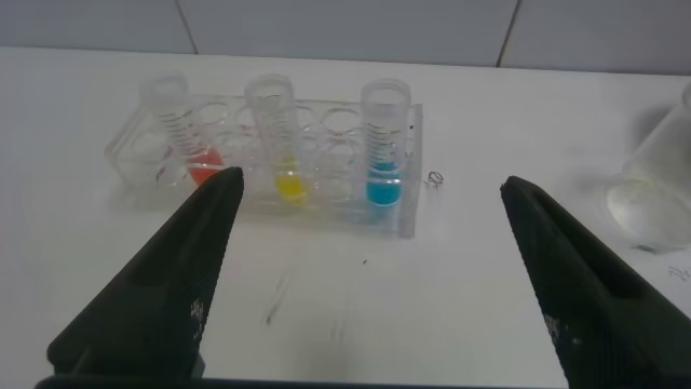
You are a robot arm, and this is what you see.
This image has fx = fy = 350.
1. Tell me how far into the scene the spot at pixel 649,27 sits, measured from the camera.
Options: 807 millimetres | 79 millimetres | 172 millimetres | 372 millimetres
372 millimetres
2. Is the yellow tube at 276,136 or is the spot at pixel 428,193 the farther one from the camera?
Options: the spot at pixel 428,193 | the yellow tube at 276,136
the spot at pixel 428,193
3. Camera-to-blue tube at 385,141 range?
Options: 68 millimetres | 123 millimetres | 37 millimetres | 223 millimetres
223 millimetres
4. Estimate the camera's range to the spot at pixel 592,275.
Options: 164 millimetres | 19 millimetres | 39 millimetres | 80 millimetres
80 millimetres
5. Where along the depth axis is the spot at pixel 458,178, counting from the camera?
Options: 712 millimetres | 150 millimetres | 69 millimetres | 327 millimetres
327 millimetres
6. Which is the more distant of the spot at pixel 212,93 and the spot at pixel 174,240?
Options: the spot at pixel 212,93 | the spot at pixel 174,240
the spot at pixel 212,93
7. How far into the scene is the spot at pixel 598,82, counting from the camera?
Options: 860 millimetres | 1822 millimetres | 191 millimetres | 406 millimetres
406 millimetres
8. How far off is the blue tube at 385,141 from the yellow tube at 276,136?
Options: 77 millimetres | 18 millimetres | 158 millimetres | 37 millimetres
77 millimetres
